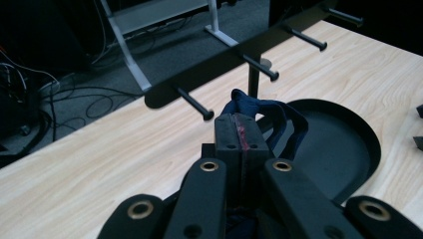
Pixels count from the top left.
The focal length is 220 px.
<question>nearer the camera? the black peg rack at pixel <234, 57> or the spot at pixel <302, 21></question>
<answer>black peg rack at pixel <234, 57></answer>
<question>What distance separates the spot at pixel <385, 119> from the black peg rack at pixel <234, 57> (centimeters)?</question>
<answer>31.3</answer>
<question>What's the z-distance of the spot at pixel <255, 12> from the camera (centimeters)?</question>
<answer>203.5</answer>
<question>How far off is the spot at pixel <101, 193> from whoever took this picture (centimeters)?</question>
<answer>31.9</answer>
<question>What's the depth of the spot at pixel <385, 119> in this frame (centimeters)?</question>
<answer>34.8</answer>
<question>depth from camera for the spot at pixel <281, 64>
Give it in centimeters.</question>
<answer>46.7</answer>
